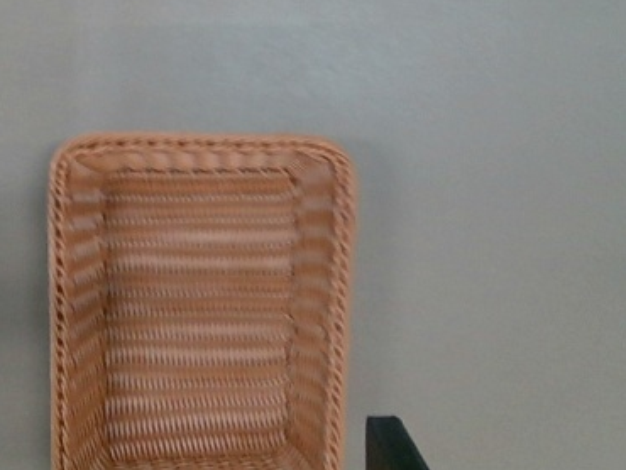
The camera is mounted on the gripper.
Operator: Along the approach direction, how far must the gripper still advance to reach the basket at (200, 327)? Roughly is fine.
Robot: 17 inches.
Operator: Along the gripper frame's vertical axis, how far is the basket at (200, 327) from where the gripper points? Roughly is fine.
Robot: 4 inches down.
